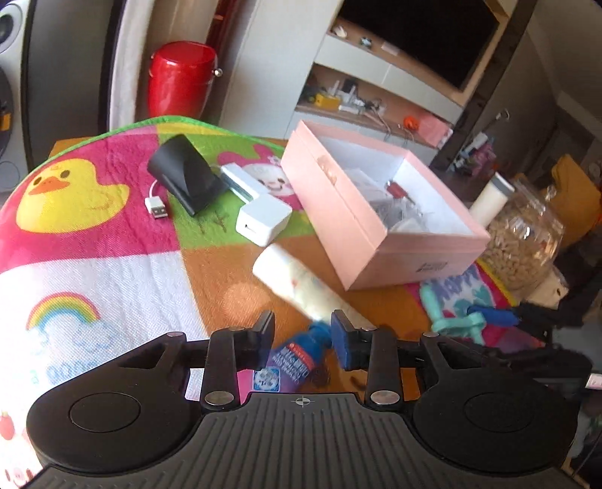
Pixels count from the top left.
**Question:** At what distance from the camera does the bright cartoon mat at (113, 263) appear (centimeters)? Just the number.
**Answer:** 17

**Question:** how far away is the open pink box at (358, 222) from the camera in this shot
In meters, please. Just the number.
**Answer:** 0.22

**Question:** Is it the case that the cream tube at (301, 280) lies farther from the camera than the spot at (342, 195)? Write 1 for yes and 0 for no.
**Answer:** 0

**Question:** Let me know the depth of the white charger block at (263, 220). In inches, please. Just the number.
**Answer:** 9

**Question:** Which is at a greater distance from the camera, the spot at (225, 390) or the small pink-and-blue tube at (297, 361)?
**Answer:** small pink-and-blue tube at (297, 361)

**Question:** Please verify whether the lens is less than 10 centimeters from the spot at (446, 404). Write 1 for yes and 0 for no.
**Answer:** 1

